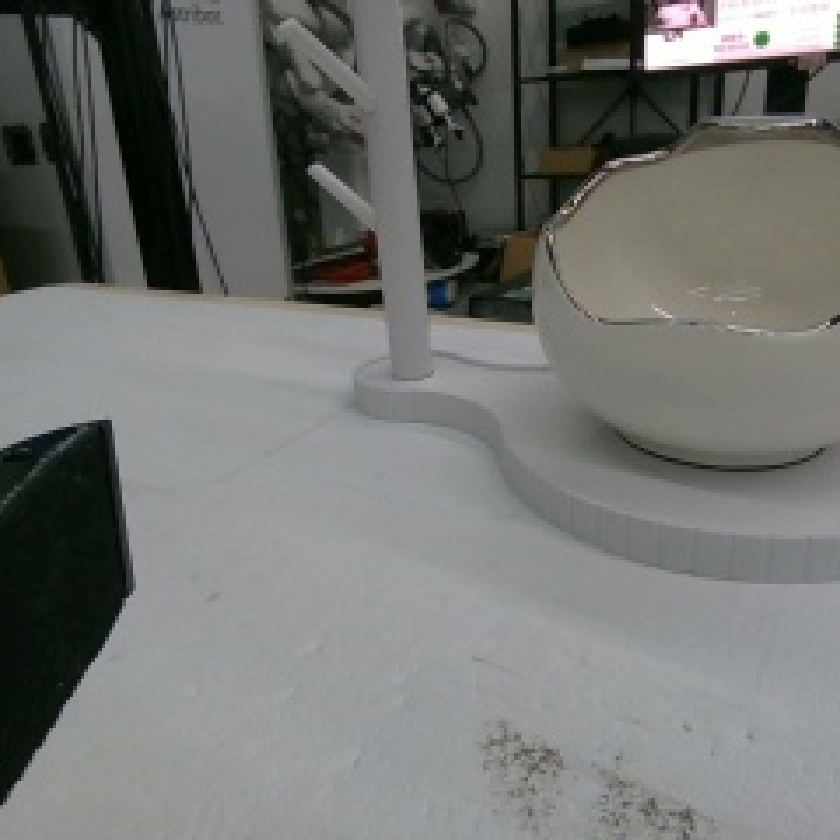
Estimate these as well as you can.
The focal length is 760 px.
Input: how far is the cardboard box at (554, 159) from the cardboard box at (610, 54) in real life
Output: 0.417 m
